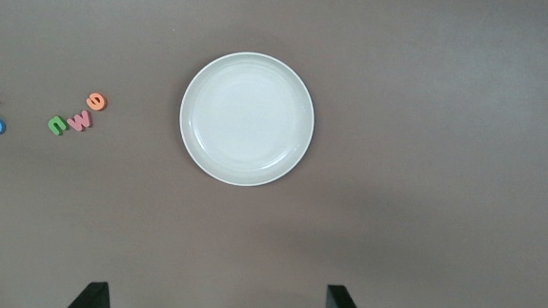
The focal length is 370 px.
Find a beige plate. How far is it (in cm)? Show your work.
Pixel: (247, 119)
Opposite edges: (179, 119), (314, 119)
Apparent span = 314 - 179 = 135 px
True span ≈ 20.4 cm
Distance from the camera = focal length · true span / apparent span = 370 · 20.4 / 135 = 55.9 cm
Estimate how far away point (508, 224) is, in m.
0.606
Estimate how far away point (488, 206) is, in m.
0.599
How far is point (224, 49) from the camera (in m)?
0.543
